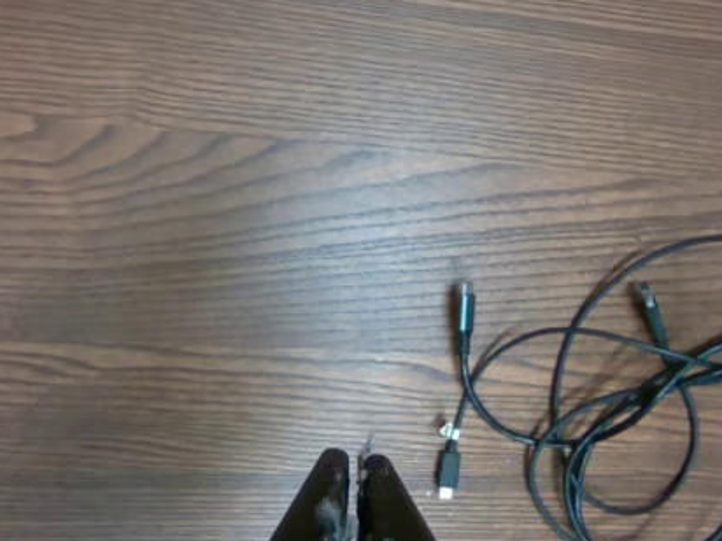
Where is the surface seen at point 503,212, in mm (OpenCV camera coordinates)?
(88, -35, 351)

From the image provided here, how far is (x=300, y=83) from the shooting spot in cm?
33.1

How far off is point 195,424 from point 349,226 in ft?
0.47

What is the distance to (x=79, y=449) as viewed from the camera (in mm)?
310

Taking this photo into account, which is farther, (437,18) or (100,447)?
(437,18)

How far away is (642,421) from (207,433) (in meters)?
0.27

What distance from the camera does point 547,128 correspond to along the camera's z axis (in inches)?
14.00

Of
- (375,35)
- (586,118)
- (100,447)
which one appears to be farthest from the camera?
(586,118)

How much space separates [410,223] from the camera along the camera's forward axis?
0.34 m

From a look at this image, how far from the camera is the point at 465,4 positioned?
34.7cm

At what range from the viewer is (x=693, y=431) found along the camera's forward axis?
0.37 metres

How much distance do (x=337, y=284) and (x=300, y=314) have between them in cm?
2.7

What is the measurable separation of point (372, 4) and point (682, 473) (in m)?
0.36

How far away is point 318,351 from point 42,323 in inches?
5.93

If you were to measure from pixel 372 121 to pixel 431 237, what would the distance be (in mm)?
77

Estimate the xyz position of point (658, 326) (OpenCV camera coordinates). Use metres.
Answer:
(0.188, 0.035, 0.357)

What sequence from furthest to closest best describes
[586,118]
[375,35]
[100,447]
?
[586,118] → [375,35] → [100,447]

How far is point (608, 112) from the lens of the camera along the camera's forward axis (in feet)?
1.19

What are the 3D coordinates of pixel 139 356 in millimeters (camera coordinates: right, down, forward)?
(-123, 48, 315)

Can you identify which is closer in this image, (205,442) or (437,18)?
(205,442)

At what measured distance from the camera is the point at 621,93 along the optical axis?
36.4cm

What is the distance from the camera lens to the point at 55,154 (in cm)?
30.9

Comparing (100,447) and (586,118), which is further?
(586,118)
